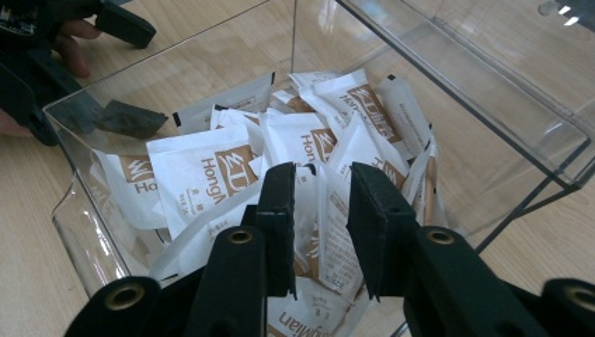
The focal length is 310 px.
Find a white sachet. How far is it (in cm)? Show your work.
Pixel: (199, 160)
Opposite edges: (158, 190), (249, 167)
Size in the image = sqrt((249 - 158)^2 + (190 - 167)^2) = 94 px
Real size ≈ 4.3 cm
Distance from the camera = focal length * real size / size in the image = 310 * 4.3 / 94 = 14.2 cm
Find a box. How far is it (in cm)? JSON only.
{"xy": [493, 59], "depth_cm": 28.1}
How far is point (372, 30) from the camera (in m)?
0.13
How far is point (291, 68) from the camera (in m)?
0.21
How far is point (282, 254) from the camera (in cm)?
7.7
